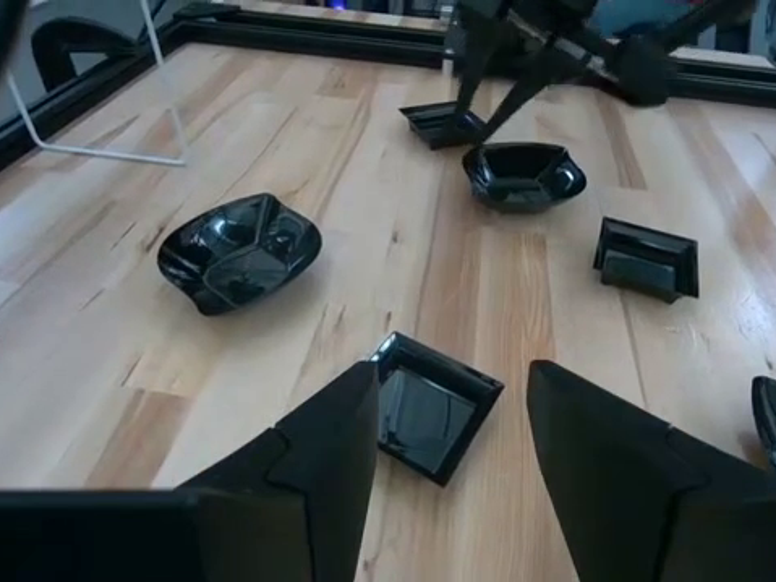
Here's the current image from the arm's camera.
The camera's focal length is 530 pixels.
Between the black square dish at pixel column 245, row 248 and the angular black plate at pixel column 439, row 396, what's the distance? [millimetres] Leave out the unit.
Answer: 140
Width of the black square dish at pixel column 245, row 248 please. [millimetres] Leave out the unit.
Answer: 82
Does the angular black plate at pixel column 439, row 396 or the black square dish at pixel column 245, row 248 sit farther from the camera?
Answer: black square dish
